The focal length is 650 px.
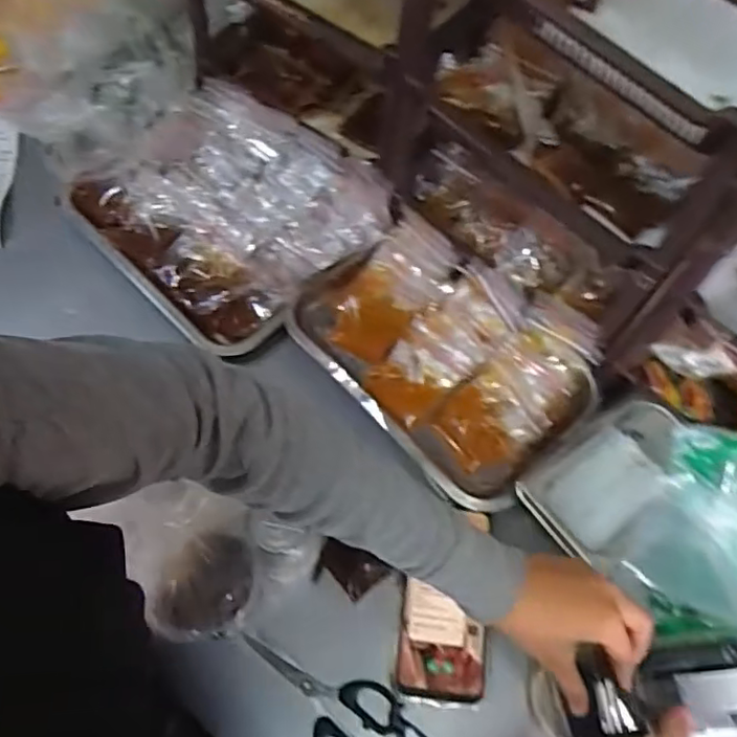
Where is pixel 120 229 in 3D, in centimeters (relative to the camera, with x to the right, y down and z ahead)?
(-26.2, -14.7, 69.1)

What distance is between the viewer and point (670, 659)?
482 mm

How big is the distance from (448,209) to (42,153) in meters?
0.445

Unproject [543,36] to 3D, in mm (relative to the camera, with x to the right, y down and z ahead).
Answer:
(124, -235, 461)

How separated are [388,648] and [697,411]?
37.8 centimetres

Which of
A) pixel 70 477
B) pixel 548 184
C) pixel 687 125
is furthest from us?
pixel 548 184

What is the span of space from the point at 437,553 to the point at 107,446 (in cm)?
21.5

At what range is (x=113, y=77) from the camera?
736mm

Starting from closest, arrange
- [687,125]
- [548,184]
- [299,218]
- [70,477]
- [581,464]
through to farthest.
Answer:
[70,477] → [687,125] → [548,184] → [581,464] → [299,218]

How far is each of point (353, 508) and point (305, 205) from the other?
0.396m

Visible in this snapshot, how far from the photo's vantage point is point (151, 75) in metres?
0.739

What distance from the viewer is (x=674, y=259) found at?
0.488 m

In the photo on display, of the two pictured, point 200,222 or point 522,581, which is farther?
point 200,222

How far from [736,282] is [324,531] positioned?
411mm

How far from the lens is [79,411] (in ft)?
1.039

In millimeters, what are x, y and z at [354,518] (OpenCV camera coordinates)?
(-9, 97, 420)

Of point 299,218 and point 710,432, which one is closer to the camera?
point 710,432

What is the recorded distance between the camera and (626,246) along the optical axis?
1.728 feet

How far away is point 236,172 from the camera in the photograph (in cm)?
72.3

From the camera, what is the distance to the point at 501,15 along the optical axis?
0.571m

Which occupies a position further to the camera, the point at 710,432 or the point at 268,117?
the point at 268,117

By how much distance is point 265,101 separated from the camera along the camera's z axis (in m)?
0.741

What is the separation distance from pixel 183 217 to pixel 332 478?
400 mm
